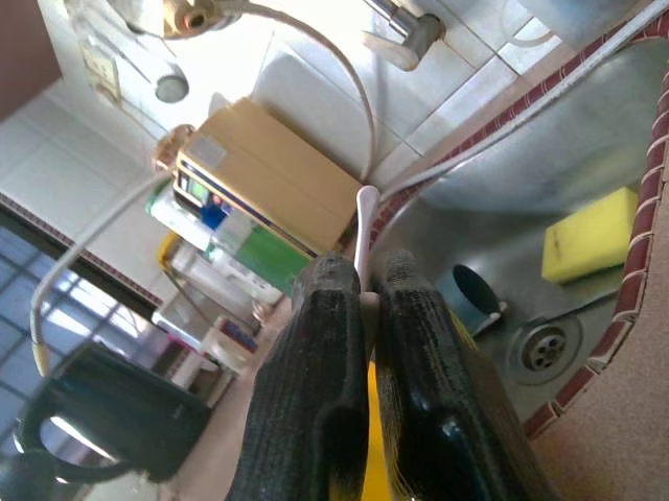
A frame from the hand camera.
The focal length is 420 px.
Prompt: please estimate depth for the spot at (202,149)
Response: Close to 62cm.

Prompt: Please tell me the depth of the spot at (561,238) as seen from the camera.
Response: 43cm from the camera.

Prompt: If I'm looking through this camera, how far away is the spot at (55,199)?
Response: I'd say 107cm.

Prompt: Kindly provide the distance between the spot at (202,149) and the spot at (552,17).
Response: That's roughly 47cm.

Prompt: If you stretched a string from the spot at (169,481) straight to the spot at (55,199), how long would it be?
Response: I get 77cm.

